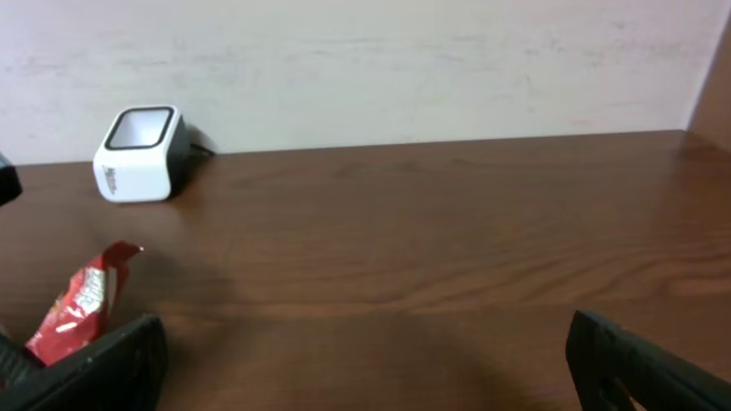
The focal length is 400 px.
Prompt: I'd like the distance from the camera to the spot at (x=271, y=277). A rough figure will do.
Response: 36 centimetres

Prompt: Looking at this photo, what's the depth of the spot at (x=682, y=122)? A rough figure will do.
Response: 60 centimetres

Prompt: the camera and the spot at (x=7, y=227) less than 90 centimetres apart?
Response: yes

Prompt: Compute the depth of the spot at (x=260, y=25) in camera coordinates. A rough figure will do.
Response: 50 centimetres

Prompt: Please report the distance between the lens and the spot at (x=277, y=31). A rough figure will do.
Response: 51 centimetres

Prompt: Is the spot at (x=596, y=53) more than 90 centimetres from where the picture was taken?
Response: no

